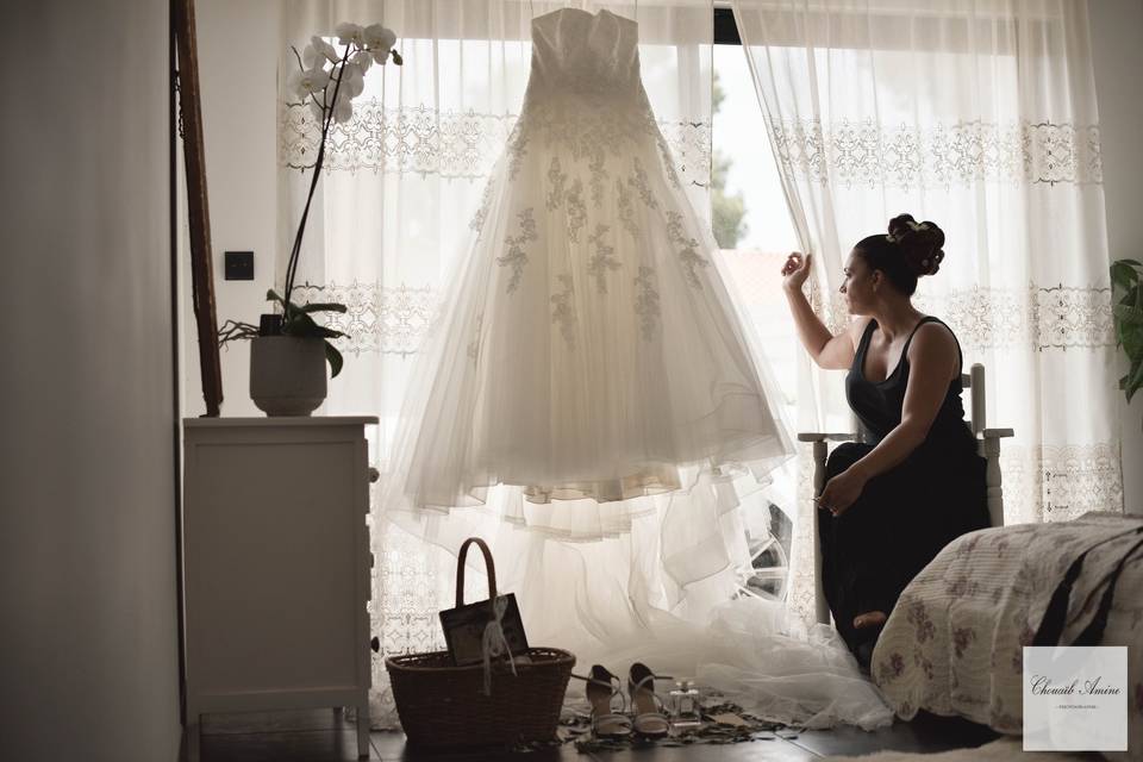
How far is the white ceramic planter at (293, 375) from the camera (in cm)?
243.2
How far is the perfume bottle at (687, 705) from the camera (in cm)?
256.4
